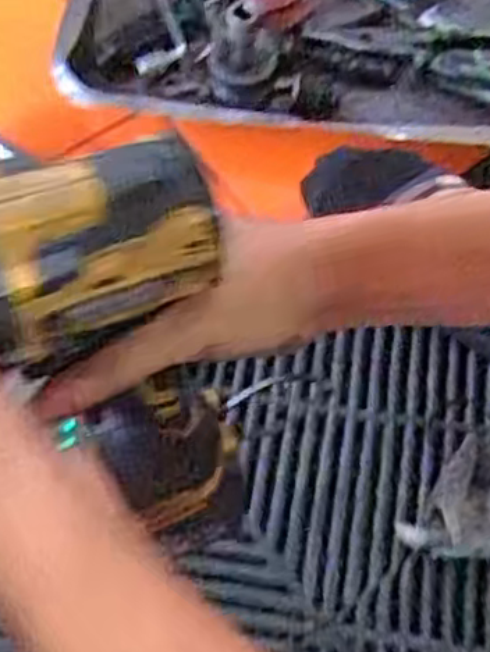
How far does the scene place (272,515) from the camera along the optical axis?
615mm

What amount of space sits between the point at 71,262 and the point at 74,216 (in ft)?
0.049

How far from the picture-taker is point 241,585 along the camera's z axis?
59.7cm

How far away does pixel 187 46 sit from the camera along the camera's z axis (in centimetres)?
77.4

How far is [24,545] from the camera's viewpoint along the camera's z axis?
0.245m

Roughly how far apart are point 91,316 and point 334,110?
0.457 metres

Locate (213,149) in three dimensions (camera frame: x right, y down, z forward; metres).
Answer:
(-0.024, -0.140, 0.731)

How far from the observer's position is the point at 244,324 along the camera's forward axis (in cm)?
36.1

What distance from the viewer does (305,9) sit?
0.771 meters

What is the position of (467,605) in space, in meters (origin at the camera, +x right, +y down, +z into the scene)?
(0.137, 0.171, 0.583)

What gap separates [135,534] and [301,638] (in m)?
0.351

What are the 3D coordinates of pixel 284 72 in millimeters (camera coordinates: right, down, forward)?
(32, -203, 733)

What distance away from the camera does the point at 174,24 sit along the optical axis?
76.8 centimetres

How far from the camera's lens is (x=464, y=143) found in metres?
0.696

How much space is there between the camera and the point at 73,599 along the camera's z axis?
0.243 meters
